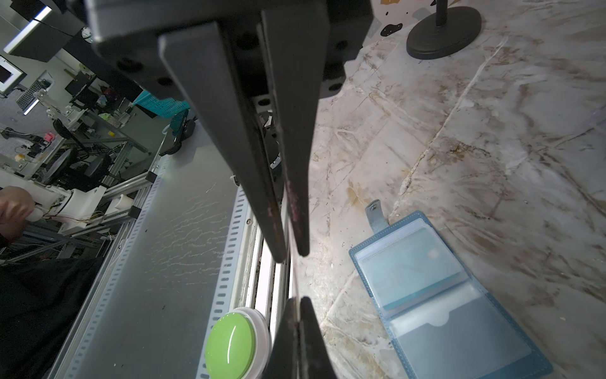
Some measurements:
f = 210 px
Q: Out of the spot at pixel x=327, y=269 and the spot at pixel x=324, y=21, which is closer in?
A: The spot at pixel x=324, y=21
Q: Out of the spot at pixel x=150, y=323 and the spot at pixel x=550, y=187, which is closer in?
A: The spot at pixel x=550, y=187
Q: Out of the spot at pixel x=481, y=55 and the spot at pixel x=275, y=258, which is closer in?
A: The spot at pixel x=275, y=258
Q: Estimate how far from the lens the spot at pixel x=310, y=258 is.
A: 31.0 cm
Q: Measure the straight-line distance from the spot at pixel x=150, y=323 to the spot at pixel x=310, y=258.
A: 33.3 cm
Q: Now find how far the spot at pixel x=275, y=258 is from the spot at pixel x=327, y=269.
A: 22.6 cm
